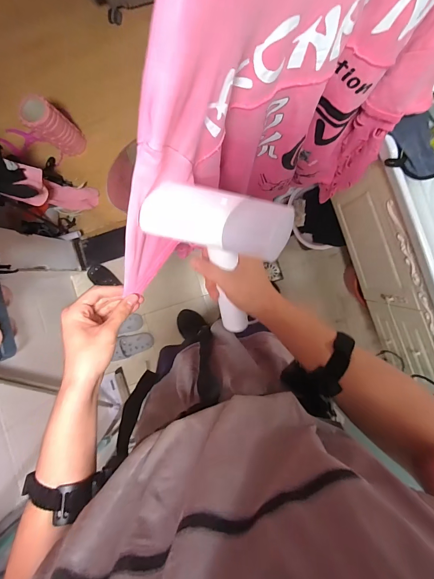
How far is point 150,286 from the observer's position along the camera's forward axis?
153.6 cm

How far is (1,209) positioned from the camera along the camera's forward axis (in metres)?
1.283

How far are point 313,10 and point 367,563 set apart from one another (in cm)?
45.6

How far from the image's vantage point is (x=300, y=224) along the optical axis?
126.9 cm

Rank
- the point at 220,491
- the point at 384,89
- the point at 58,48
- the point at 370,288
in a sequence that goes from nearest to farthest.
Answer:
the point at 220,491 < the point at 384,89 < the point at 370,288 < the point at 58,48

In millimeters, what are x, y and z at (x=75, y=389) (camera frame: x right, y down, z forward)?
(-165, 112, 373)

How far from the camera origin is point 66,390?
374mm

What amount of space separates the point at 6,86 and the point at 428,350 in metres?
2.539

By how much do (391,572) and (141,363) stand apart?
56.69 inches

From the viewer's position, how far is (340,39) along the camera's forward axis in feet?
1.121

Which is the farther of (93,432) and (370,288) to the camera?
(370,288)

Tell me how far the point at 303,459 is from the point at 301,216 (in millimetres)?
1106

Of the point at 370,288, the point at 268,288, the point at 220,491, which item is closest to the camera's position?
the point at 220,491

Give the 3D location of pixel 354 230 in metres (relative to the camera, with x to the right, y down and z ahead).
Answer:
(0.488, -0.218, 1.079)

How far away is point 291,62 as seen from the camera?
0.358 m

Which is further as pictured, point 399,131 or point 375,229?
point 375,229

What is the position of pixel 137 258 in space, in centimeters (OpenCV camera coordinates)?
(-10.4, -4.5, 40.1)

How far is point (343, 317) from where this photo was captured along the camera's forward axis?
1.541 metres

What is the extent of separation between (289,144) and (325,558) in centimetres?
57.1

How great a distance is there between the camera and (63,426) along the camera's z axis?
0.370 meters

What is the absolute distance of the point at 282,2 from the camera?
0.253 m

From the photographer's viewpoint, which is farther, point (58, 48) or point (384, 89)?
point (58, 48)
